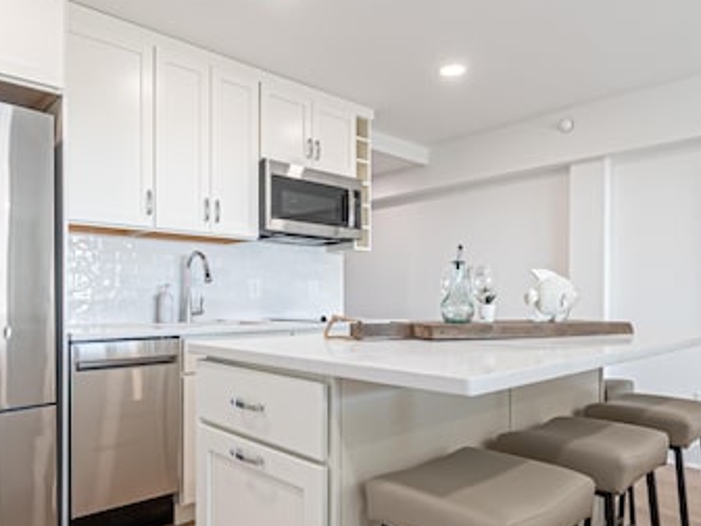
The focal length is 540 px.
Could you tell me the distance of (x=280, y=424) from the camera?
1182 mm

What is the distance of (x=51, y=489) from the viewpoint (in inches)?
78.7

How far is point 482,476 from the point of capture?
3.67 feet

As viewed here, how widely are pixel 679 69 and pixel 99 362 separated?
3.52 metres

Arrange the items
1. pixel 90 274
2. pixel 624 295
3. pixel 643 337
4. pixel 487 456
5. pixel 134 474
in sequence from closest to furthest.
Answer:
pixel 487 456 → pixel 643 337 → pixel 134 474 → pixel 90 274 → pixel 624 295

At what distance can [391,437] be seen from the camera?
1216mm

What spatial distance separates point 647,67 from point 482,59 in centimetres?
99

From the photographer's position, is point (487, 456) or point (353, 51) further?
point (353, 51)

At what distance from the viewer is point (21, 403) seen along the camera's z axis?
1.95m

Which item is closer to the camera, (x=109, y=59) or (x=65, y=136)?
(x=65, y=136)

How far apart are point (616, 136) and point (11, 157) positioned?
348cm

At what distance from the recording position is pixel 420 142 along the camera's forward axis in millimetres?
4828

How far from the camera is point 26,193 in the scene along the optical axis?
2.01 metres

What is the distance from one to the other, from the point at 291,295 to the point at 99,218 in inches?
59.0

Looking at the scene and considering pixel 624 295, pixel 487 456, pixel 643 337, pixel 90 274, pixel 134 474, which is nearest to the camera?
pixel 487 456

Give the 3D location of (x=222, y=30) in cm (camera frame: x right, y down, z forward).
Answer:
(-65, -118, 284)

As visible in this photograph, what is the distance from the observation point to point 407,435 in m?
1.26

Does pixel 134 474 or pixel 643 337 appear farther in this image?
pixel 134 474

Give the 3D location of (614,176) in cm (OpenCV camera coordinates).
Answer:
(188, -60, 385)

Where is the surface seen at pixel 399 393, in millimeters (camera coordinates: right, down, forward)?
(115, 306, 1232)

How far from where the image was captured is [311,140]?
3.58m

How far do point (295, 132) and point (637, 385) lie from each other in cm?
289

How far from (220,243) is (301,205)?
1.87ft
